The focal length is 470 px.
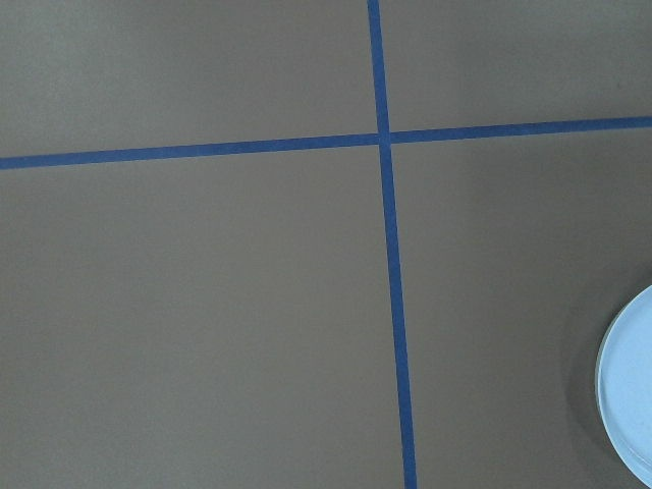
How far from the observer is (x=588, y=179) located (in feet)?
1.326

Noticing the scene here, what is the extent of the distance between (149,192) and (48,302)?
0.124 m

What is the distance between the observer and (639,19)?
41.5 cm

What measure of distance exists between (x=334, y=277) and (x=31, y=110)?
0.978ft

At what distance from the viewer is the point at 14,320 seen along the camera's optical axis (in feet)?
1.290

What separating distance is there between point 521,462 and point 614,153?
273 mm

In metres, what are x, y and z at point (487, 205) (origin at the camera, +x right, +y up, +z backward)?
(0.137, 0.035, -0.402)

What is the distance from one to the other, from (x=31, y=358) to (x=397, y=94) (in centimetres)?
38.0

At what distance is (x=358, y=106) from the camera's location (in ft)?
1.336

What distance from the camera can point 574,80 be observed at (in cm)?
41.0

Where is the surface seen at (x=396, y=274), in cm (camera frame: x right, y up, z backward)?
(5.9, -2.4, -39.7)

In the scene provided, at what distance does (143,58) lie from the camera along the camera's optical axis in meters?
0.409

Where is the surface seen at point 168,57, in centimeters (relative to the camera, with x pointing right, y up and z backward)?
(-13.6, 16.4, -40.9)

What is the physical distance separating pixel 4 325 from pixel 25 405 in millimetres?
69

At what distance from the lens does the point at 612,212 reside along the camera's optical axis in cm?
40.2

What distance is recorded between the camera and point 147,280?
0.396m

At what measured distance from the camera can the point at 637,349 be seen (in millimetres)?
388

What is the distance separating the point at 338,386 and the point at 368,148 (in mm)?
202
